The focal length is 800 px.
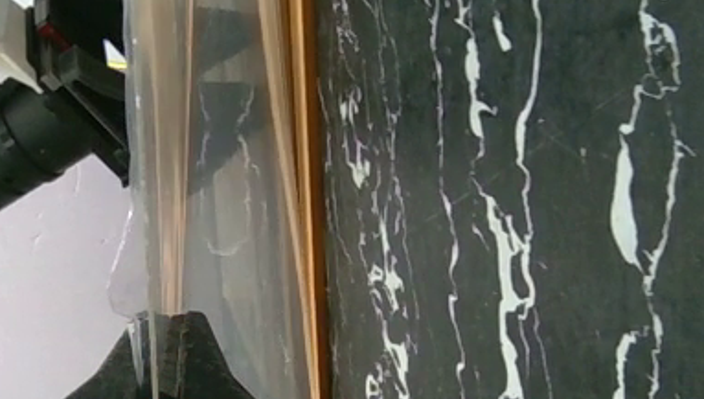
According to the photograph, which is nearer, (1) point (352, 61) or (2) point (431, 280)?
(2) point (431, 280)

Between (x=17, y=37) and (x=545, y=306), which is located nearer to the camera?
(x=545, y=306)

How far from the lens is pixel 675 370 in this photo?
0.590 feet

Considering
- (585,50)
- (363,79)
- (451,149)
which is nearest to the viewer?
(585,50)

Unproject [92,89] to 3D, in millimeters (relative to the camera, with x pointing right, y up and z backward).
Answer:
(-122, 52, -364)

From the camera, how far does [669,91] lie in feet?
0.558

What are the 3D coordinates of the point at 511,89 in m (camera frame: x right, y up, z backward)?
(0.042, 0.030, -0.228)

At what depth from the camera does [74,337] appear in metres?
0.959

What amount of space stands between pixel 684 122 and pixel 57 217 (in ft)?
2.843

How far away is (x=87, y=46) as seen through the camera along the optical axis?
405 millimetres

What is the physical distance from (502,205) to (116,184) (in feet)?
2.529

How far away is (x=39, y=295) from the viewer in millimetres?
935

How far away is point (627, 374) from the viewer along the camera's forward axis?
0.644 feet

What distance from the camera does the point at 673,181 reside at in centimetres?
17.3

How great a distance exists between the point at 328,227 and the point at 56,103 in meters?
0.152

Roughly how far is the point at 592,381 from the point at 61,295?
849 millimetres

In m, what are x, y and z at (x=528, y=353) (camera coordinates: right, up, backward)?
(0.049, -0.045, -0.240)

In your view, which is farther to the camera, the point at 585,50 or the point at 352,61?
the point at 352,61

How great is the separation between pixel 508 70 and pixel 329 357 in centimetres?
26.4

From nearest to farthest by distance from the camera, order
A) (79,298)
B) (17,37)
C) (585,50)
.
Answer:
(585,50), (17,37), (79,298)

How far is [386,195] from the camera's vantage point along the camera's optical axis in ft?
1.082

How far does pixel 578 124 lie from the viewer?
201 millimetres

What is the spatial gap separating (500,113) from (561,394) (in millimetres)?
79
